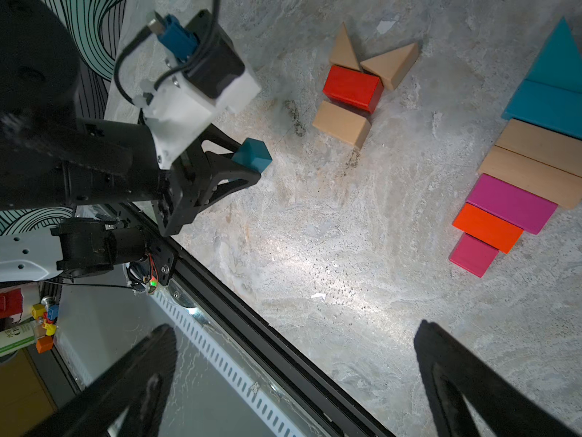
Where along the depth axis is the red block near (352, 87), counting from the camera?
27.7 cm
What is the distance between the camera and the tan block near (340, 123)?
28.0 cm
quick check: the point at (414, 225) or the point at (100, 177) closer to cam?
the point at (100, 177)
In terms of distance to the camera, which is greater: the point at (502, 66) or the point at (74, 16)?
the point at (74, 16)
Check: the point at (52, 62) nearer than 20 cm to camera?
yes
